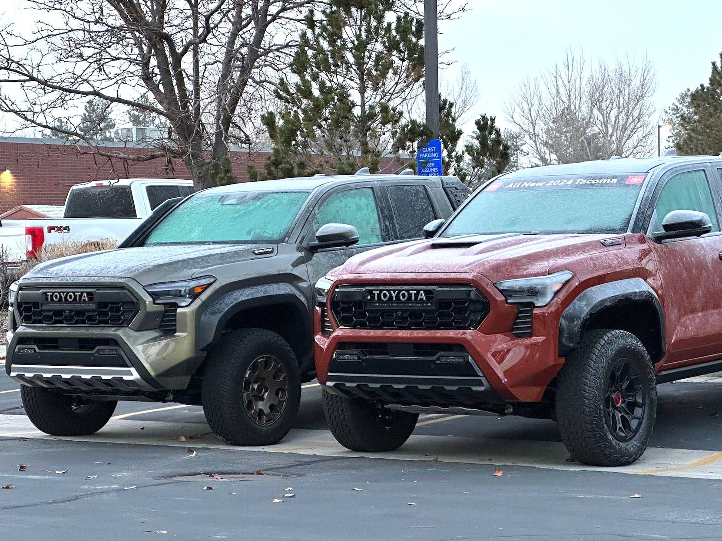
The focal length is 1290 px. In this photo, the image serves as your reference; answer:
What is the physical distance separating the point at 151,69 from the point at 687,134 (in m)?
39.1

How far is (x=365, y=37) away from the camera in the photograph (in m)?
16.8

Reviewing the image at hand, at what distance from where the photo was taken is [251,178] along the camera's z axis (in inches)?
691

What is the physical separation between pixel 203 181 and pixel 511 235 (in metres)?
15.4

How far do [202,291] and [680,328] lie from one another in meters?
3.28

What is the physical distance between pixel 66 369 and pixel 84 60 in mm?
15950

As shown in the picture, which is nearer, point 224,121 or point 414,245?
point 414,245

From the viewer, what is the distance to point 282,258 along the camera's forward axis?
9.65m

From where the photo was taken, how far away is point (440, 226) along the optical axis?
9573 millimetres

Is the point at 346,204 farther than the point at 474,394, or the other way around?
the point at 346,204

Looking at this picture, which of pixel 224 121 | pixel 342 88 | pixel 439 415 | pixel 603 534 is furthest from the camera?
pixel 224 121

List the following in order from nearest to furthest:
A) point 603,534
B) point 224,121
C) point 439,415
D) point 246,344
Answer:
point 603,534
point 246,344
point 439,415
point 224,121

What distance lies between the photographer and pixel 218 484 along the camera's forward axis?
25.7 ft

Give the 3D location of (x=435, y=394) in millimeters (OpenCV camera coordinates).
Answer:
(454, 760, 7914)

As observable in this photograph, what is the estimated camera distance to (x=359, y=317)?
27.1 feet

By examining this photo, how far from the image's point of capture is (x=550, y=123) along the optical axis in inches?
2424

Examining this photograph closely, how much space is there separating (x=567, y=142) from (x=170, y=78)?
38012mm

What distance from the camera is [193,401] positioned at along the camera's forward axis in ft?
30.8

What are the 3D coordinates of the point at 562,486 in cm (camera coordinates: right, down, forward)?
(118, 126, 753)

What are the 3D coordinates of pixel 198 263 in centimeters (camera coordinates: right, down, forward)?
(-116, -5, 918)

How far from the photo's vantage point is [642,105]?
199 feet

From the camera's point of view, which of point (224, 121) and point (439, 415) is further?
point (224, 121)

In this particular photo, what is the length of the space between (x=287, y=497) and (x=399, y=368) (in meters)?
1.16
